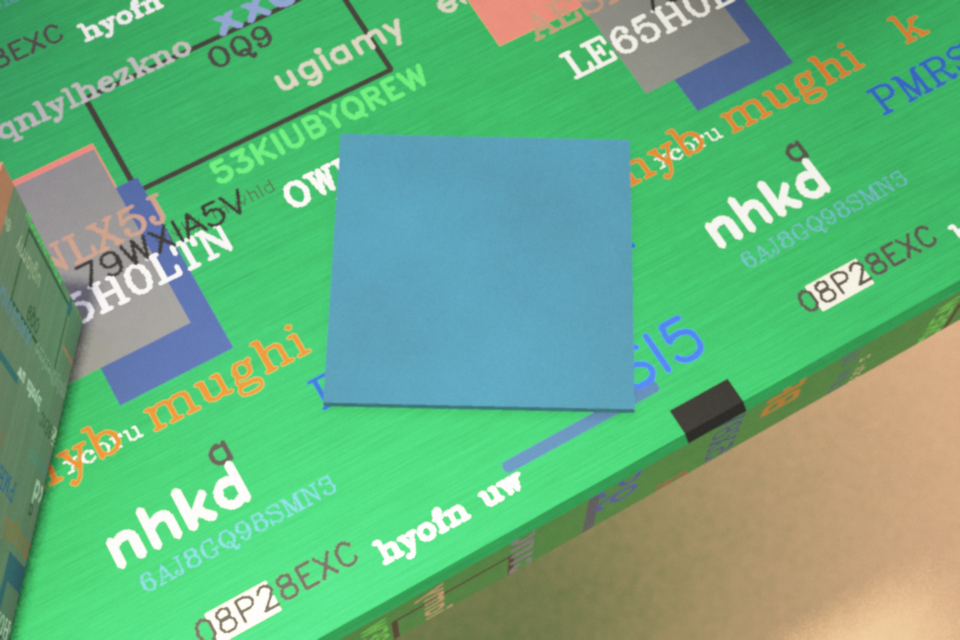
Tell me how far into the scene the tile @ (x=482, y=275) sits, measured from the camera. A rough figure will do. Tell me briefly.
Roughly 0.40 meters.
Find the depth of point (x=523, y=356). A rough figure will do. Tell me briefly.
Around 0.39 meters.
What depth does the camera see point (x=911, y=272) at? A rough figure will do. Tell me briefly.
Approximately 0.40 meters.
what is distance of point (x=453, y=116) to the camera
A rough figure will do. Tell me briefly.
Around 0.42 meters.
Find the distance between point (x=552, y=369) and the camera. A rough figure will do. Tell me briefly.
Roughly 0.39 meters.
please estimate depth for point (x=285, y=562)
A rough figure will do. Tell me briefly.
It's roughly 0.37 meters from the lens.
